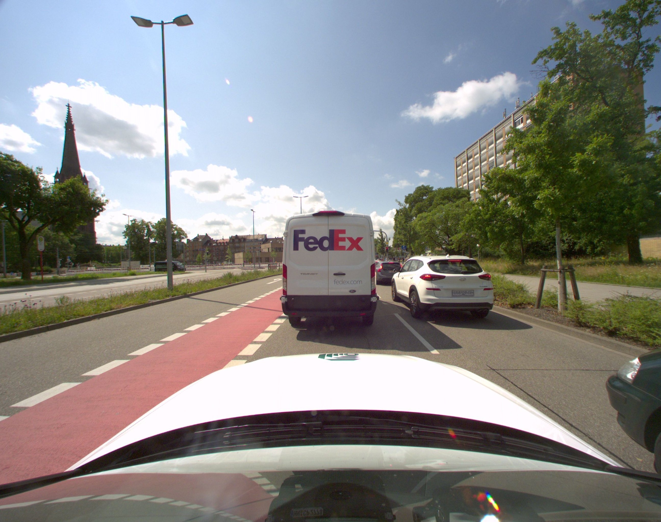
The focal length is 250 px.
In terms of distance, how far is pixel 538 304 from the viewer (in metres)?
6.90

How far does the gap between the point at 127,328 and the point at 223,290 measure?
7200 mm

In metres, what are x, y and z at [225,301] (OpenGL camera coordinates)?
(-4.10, -1.56, -9.21)

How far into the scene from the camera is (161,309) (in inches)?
313

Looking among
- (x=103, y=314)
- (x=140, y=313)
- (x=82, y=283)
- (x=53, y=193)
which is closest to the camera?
(x=103, y=314)

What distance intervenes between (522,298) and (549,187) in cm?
307

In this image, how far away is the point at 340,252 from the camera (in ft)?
16.5

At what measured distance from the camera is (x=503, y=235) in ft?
57.0

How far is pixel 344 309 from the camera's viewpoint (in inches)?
194

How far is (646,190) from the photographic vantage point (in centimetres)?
1221

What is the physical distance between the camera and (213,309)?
7888 millimetres

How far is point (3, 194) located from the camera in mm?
20237

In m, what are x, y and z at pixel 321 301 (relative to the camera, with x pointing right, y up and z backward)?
(-0.28, -0.85, -5.07)

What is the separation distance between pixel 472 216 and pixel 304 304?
16.9 meters

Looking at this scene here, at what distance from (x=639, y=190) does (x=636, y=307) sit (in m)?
13.2

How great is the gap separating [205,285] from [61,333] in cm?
717

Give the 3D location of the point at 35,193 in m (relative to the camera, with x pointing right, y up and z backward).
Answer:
(-26.36, 5.72, -21.78)

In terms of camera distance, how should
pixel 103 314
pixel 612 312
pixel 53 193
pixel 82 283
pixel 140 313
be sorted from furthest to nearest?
pixel 53 193 > pixel 82 283 > pixel 140 313 > pixel 103 314 > pixel 612 312

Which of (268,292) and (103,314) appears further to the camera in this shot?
(268,292)

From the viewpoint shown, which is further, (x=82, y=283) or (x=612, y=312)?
(x=82, y=283)

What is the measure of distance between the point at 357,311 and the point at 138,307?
295 inches

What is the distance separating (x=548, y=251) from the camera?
26.1 metres

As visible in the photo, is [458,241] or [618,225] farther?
[458,241]
